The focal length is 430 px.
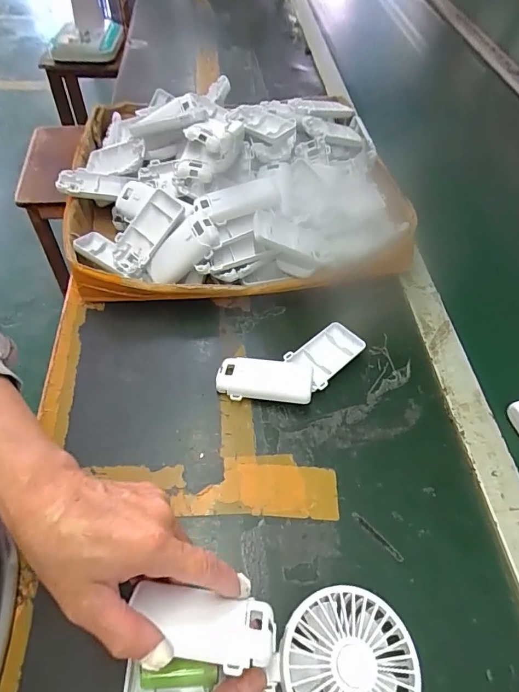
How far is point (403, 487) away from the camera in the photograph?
383mm

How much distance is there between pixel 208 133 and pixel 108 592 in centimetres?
44.9

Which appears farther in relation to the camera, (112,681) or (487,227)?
(487,227)

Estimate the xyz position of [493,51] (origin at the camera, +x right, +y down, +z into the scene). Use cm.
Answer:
(55.6, -70.0, 101.1)

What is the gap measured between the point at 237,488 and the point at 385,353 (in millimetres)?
217

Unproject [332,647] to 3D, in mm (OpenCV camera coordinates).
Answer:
(47, 194, 273)

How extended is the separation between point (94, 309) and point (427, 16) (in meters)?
1.619

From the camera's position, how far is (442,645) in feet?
1.034

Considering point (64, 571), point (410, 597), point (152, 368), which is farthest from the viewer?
point (152, 368)

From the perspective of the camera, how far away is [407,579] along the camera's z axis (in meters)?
0.339

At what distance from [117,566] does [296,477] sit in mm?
182

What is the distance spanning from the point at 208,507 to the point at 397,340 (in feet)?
0.886

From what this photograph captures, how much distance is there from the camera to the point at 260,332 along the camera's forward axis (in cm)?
47.2

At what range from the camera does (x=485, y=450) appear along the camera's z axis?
39.9 centimetres

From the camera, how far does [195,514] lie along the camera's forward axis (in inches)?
14.10

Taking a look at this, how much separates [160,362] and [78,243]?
157 millimetres

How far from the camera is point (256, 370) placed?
42.5 cm

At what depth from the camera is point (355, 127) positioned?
0.602 metres

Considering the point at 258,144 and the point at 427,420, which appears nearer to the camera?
the point at 427,420

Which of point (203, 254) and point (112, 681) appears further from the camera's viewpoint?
point (203, 254)

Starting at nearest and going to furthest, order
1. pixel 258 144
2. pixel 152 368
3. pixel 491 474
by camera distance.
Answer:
pixel 491 474
pixel 152 368
pixel 258 144

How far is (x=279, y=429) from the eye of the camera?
1.342 feet

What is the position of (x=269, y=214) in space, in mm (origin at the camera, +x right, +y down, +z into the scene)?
(11, -137, 444)
